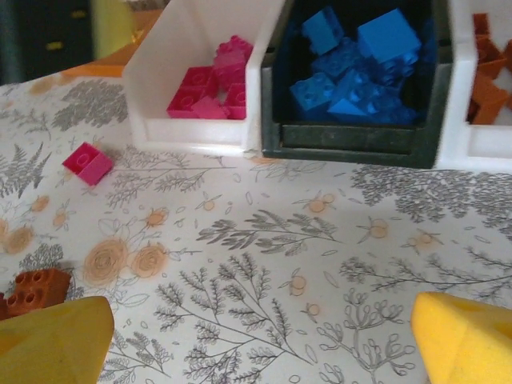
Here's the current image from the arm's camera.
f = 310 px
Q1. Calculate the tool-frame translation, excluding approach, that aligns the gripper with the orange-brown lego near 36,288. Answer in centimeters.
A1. Left: 17.1 centimeters and down: 9.6 centimeters

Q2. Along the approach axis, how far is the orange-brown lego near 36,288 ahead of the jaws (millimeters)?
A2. 115 millimeters

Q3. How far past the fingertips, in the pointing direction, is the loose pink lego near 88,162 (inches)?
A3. 8.4 inches

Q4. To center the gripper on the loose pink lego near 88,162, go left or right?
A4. Left

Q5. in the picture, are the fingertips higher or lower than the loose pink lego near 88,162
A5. Lower

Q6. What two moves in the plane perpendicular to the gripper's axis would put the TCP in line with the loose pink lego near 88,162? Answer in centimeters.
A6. Left: 16.3 centimeters and down: 2.9 centimeters

